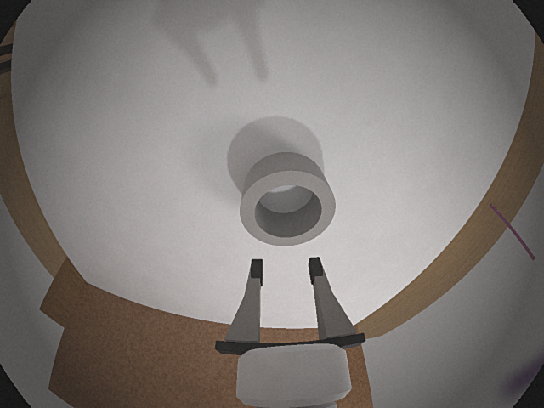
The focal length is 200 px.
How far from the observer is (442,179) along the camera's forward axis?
0.812 feet

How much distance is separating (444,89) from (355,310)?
2.105 ft

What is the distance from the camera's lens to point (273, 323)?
565 mm

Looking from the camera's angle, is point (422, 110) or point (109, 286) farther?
point (109, 286)

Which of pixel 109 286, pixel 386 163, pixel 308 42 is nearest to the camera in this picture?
pixel 308 42

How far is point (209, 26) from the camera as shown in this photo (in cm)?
13.3

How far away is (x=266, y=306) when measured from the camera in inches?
18.61

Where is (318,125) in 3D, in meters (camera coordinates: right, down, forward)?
(0.052, -0.088, 0.204)

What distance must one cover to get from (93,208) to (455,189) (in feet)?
2.268

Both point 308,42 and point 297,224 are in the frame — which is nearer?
point 308,42

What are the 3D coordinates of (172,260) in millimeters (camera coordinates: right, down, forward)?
(-198, 113, 346)

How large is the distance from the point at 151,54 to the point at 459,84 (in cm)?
40.0

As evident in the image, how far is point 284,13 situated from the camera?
0.419 ft

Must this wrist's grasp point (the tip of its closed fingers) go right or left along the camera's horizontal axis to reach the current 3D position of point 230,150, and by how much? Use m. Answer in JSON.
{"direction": "left", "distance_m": 0.059}

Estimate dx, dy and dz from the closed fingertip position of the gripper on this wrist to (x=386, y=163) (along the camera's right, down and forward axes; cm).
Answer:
(14.5, -9.9, 8.9)

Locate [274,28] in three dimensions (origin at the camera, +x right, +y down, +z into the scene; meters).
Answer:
(0.003, -0.173, 0.139)

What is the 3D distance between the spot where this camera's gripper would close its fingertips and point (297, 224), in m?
0.114

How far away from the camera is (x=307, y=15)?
129mm

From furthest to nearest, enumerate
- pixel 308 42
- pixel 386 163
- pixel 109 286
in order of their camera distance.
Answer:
pixel 109 286, pixel 386 163, pixel 308 42

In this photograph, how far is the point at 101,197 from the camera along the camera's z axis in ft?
0.819

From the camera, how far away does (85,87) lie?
0.465ft

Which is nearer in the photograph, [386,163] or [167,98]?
[167,98]

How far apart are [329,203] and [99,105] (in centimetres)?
32.0

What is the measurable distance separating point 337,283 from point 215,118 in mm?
412

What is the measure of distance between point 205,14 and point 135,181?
0.772 ft

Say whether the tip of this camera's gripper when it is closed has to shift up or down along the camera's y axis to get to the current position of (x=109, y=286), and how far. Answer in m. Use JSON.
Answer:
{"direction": "down", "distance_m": 0.231}

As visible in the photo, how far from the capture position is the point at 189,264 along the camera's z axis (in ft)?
1.160
